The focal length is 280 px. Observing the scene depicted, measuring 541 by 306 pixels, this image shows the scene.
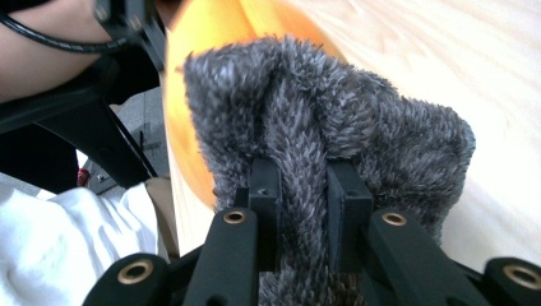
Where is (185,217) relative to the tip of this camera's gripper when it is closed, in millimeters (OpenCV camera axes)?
(-80, 45, 120)

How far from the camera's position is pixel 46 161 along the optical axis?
1048mm

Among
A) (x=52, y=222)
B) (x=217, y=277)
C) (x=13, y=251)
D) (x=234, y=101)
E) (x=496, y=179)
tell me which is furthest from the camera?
(x=52, y=222)

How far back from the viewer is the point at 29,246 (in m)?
0.29

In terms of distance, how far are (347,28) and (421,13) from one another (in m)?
0.07

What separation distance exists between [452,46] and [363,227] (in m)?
0.24

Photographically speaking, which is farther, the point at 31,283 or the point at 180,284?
the point at 31,283

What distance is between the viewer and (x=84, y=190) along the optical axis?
391 mm

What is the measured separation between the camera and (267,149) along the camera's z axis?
9.0 cm

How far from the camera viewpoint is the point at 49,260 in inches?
11.04

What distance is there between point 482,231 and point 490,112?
0.291 ft

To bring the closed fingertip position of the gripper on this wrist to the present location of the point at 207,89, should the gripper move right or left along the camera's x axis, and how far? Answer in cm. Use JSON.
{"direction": "left", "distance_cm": 2.7}

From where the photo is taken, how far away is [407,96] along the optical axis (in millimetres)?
225

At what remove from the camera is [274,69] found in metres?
0.08

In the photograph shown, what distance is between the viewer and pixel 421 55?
245 millimetres

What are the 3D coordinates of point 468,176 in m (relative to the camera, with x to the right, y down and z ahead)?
(0.126, 0.015, 0.174)

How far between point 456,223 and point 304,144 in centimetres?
13.4

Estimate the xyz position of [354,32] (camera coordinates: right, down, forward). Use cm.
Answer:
(9.1, -13.1, 29.7)

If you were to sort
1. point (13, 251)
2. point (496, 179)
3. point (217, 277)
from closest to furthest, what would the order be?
point (217, 277) → point (496, 179) → point (13, 251)

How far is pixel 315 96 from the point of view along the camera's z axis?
85mm

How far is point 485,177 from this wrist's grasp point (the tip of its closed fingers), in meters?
0.14

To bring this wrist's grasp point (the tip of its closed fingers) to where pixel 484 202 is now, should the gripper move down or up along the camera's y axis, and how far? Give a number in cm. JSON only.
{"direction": "down", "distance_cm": 2.1}

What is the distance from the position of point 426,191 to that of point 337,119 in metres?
0.04

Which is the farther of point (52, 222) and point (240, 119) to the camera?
point (52, 222)

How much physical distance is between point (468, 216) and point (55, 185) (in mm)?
1307

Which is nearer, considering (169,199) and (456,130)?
(456,130)

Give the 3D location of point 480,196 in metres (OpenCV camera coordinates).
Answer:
(0.127, 0.026, 0.165)
